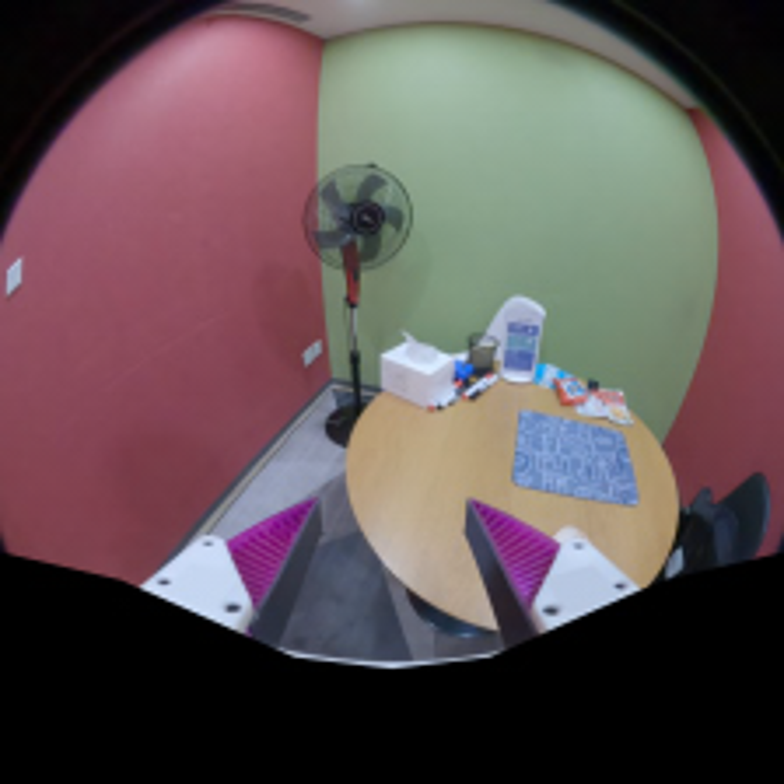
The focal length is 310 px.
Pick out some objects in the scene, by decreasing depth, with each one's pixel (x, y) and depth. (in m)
1. black pedestal fan: [358, 218]; 0.990 m
2. snack packet: [547, 376]; 0.844 m
3. white plastic bottle: [530, 365]; 0.796 m
4. snack packet: [572, 390]; 0.737 m
5. snack packet: [614, 400]; 0.723 m
6. snack packet: [593, 404]; 0.715 m
7. white tissue box: [425, 383]; 0.691 m
8. blue patterned placemat: [565, 456]; 0.569 m

